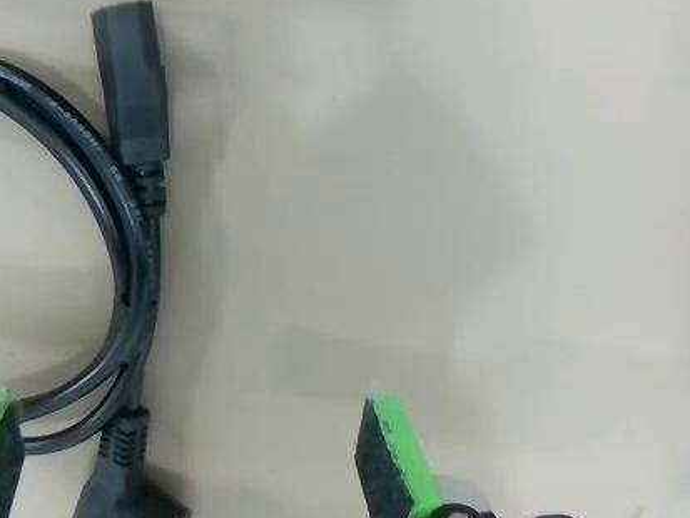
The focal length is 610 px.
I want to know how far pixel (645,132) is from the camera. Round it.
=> Roughly 19 centimetres.
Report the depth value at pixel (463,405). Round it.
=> Estimated at 21 centimetres.
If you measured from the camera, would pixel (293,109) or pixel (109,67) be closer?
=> That's pixel (109,67).
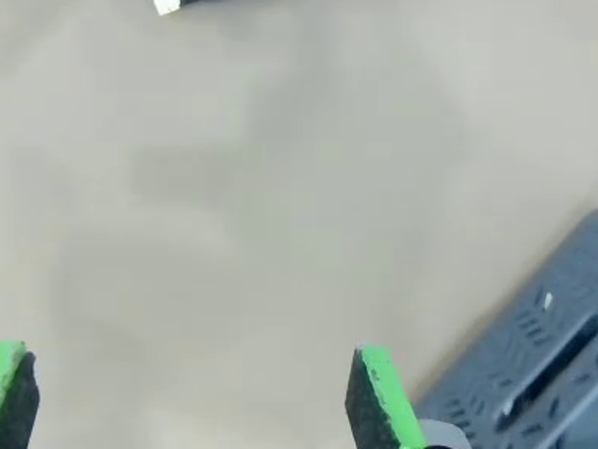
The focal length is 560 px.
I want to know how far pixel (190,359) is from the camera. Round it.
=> Roughly 35 centimetres.
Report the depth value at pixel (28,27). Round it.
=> Estimated at 30 centimetres.
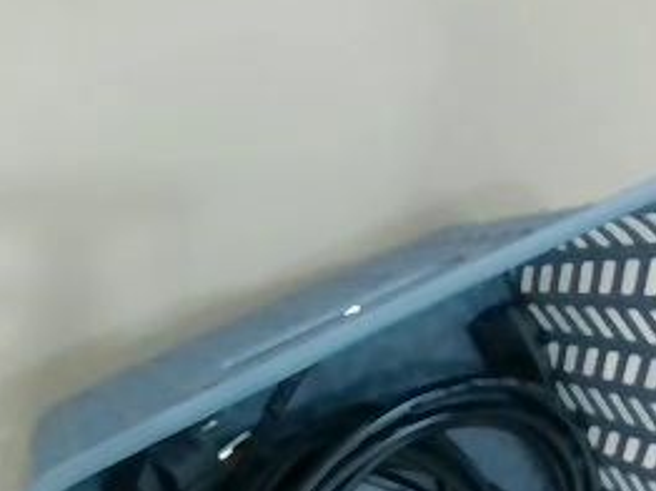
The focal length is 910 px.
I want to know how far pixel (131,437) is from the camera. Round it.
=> Roughly 20 centimetres.
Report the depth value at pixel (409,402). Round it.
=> Estimated at 32 centimetres.
